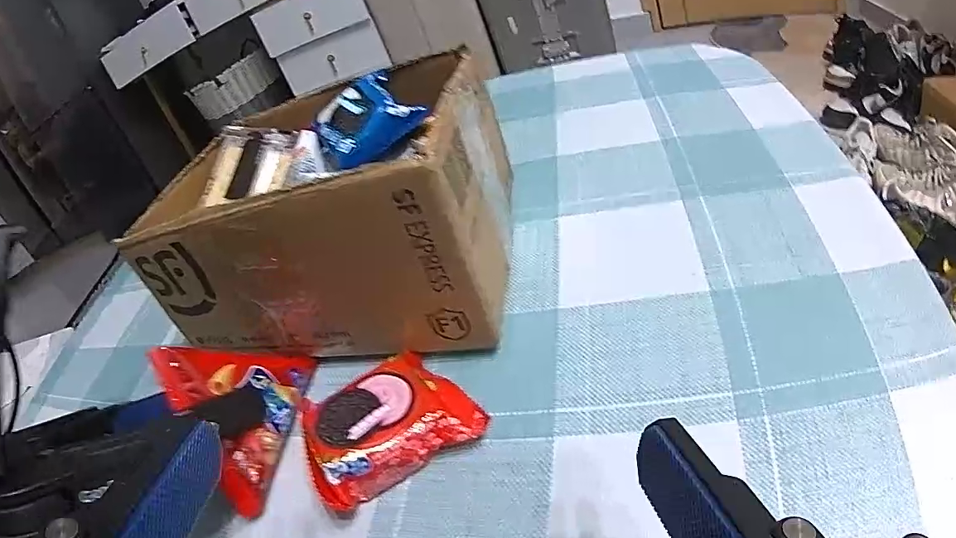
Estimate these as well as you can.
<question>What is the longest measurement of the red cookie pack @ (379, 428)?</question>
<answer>Around 74 mm</answer>
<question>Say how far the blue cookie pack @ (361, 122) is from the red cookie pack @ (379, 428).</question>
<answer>Around 166 mm</answer>
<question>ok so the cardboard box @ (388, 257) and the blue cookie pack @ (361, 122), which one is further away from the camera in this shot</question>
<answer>The blue cookie pack</answer>
